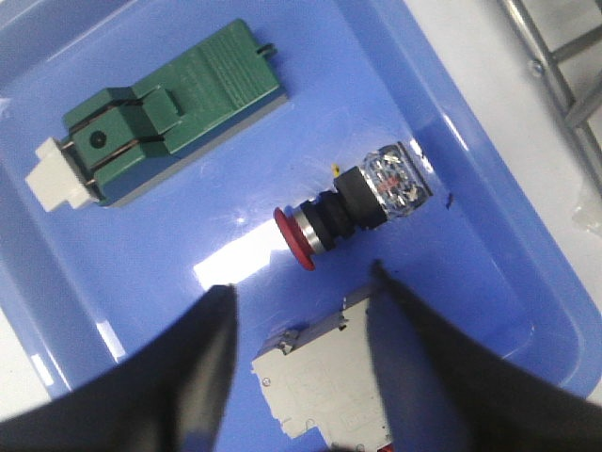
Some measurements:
### Estimate how far from the lens the spot at pixel (x=197, y=205) is. Report lengths in cm. Just the number.
27.1

### Which object lies further away from the lens, the spot at pixel (x=7, y=118) or the spot at pixel (x=317, y=397)?
spot at pixel (x=7, y=118)

### camera to the spot at pixel (x=367, y=187) distance pls
Report lengths in cm. Just the number.
23.1

### For this image, determine the depth of the spot at pixel (x=142, y=382). Report lengths in cm. Just the number.
7.3

### Quick one: depth of the spot at pixel (x=236, y=28) in cm? Just the number.
24.0

### Quick one: depth of the spot at pixel (x=48, y=367) in cm? Just the number.
25.5

### how far away is the spot at pixel (x=7, y=118) from the spot at pixel (x=367, y=187)
Report lengths in cm. Just the number.
22.3

